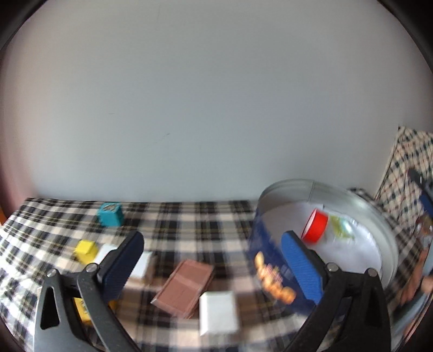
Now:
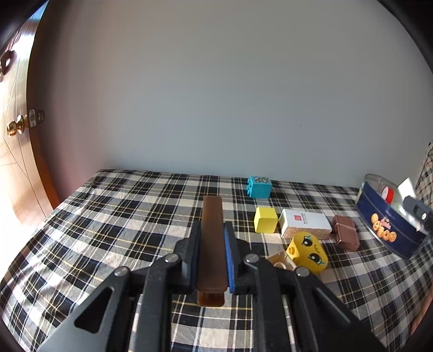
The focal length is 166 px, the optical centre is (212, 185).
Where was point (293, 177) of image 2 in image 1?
[169, 196]
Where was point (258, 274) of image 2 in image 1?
on the gripper
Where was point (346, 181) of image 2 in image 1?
[256, 191]
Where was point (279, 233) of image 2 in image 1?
hidden
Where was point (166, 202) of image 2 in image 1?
[45, 231]
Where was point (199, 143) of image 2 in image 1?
[75, 171]
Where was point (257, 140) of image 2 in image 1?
[117, 161]
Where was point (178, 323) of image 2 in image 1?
out of view
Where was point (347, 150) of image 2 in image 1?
[247, 151]
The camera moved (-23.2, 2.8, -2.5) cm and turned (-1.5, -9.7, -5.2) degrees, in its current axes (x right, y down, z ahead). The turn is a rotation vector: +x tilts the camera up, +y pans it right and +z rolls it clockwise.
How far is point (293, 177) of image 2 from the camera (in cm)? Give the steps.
Same point in image 1: (169, 196)
Lens distortion: too large to triangulate
Estimated depth ≈ 37.2 cm
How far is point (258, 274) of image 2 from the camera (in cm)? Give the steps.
Same point in image 1: it moves with the camera, so can't triangulate
Estimated depth ≈ 6.5 cm
